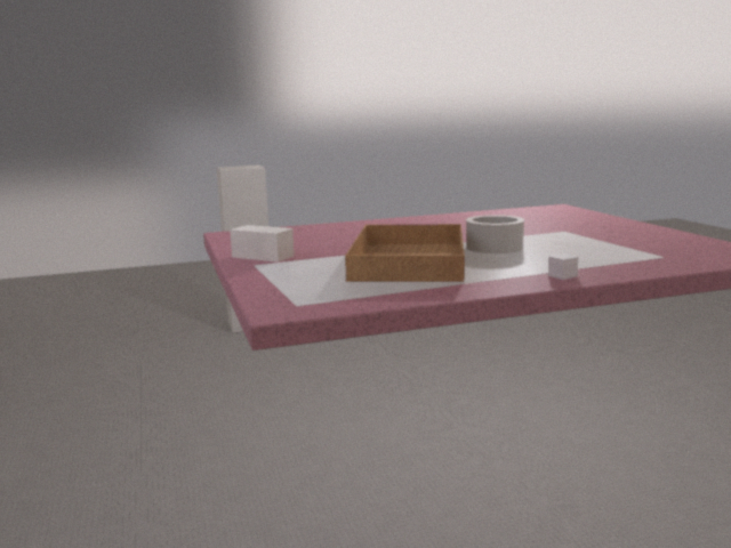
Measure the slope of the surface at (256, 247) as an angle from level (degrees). 90
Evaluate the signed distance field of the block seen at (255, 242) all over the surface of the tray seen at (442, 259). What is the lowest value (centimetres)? 11
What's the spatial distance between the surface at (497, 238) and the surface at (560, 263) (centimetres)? 18
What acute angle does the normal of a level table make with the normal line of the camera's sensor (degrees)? 76
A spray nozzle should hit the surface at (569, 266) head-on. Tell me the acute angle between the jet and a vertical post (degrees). 90
